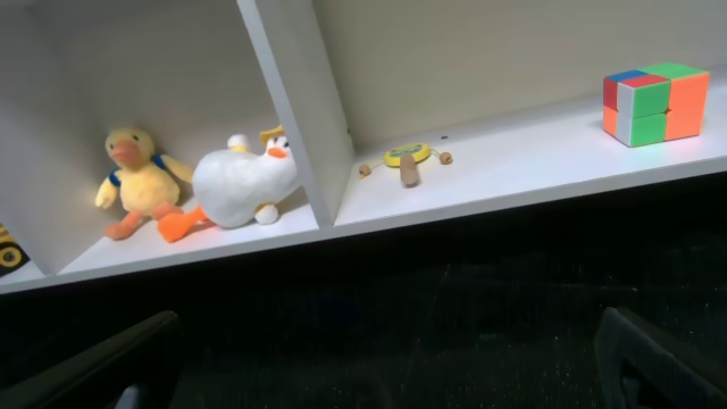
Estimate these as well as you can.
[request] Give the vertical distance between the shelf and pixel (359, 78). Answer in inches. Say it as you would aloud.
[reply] Three inches
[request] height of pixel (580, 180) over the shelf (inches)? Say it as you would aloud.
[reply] Zero inches
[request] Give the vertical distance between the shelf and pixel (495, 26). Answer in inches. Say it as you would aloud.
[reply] Four inches
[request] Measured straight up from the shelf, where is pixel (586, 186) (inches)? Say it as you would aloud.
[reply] Zero inches
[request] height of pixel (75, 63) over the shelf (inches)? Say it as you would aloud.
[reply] Seven inches
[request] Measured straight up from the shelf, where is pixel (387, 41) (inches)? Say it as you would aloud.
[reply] Five inches
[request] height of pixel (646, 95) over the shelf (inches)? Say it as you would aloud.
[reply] Two inches
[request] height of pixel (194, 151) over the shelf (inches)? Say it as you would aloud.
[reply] Two inches
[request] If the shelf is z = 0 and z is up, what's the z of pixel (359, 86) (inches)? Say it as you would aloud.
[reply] Three inches
